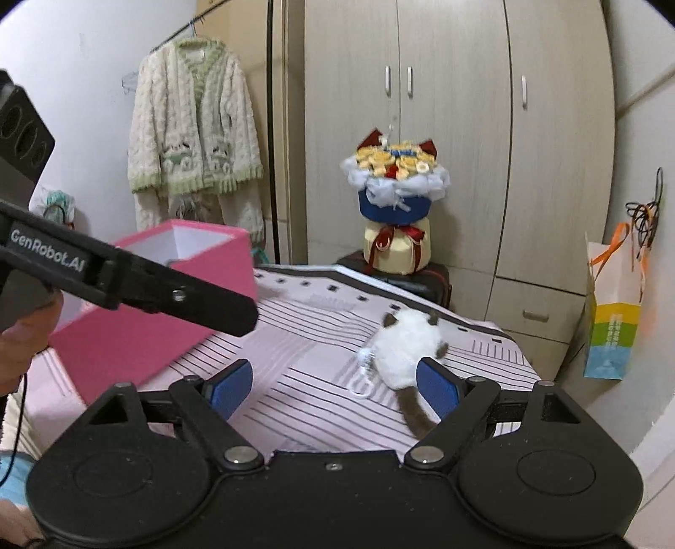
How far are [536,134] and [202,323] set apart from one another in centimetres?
97.5

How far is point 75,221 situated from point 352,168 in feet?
4.620

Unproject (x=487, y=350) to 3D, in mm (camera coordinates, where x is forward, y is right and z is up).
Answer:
(367, 199, -75)

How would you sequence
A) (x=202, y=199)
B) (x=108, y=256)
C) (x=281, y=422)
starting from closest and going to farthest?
(x=108, y=256) < (x=281, y=422) < (x=202, y=199)

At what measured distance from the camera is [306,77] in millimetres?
928

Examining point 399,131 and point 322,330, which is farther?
point 399,131

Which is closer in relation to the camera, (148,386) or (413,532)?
(413,532)

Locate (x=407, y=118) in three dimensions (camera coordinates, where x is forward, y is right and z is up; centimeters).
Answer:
(85.2, 22.9, 54.1)

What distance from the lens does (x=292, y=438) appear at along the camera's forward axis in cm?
25.2

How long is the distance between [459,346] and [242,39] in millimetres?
1538

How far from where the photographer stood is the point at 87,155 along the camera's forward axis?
109.4 cm

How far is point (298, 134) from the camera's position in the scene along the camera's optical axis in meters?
1.231

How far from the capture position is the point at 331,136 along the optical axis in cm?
99.0

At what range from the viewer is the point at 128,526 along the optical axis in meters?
0.031

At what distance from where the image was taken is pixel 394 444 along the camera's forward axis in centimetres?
24.7

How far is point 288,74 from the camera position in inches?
42.32

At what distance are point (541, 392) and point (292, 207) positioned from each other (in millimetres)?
1351

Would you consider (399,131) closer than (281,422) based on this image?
No

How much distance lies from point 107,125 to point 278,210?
1.058 m

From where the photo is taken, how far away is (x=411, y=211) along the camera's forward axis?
29.63 inches

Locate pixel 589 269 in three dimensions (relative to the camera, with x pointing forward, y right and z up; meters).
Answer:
(0.493, 0.534, 0.048)

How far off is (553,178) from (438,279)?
1.579 ft

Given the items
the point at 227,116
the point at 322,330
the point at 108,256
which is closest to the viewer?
the point at 108,256
